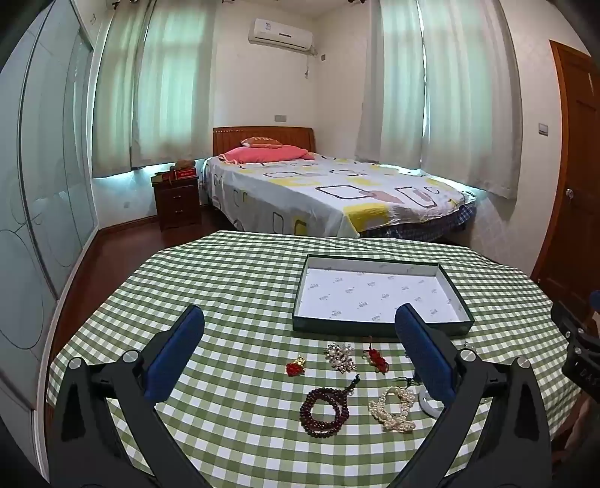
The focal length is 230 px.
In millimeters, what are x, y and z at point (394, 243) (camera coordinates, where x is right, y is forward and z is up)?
(307, 712, -4)

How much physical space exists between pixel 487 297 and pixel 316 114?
3.068 m

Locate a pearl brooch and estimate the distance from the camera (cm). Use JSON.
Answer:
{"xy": [340, 357], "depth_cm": 30.5}

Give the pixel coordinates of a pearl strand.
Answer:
(395,409)

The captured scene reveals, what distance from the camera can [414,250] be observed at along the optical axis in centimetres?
67.1

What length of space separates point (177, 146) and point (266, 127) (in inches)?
43.71

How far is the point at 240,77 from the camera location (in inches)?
85.29

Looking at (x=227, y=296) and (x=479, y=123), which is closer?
(x=227, y=296)

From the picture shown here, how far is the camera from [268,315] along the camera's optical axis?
1.305 ft

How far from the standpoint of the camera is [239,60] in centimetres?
204.9

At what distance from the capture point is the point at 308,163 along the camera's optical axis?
6.890 ft

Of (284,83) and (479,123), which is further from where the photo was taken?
(284,83)

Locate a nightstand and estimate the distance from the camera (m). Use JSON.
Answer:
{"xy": [176, 199], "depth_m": 1.974}

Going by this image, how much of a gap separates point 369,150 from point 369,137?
0.141 meters

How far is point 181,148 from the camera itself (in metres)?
2.061

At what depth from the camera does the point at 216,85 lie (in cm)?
206.0

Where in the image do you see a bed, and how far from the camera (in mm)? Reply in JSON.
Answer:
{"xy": [330, 195], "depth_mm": 914}

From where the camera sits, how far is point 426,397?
228 millimetres

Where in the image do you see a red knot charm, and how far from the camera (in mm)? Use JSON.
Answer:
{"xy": [376, 359], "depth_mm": 294}

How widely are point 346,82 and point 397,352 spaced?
9.399 feet

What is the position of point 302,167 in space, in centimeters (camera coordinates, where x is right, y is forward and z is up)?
(1.9, 177.5, 59.3)

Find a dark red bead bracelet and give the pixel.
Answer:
(323, 412)
